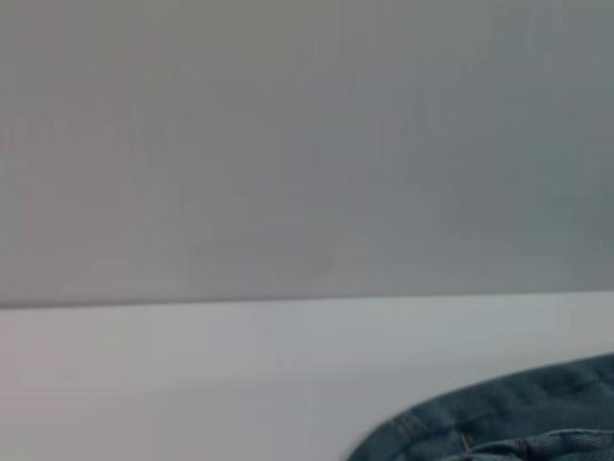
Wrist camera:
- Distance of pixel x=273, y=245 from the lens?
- 40.0cm
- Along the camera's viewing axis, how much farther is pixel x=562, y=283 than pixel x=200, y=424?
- 11.0cm
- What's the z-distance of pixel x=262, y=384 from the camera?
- 37.3cm
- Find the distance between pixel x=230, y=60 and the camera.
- 31.4cm
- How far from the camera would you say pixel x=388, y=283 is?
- 43.5cm
